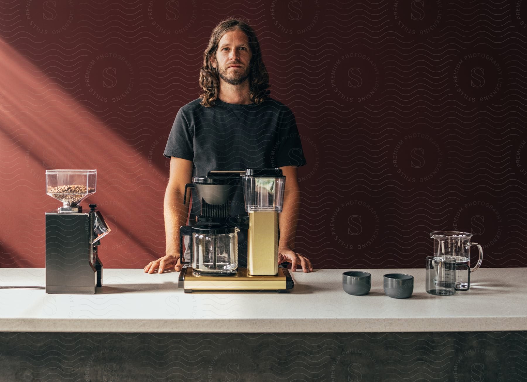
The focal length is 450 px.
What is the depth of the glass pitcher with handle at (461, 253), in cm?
151.8
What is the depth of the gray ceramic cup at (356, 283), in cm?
146.3
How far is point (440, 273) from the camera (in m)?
1.488
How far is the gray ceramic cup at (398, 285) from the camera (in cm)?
142.2
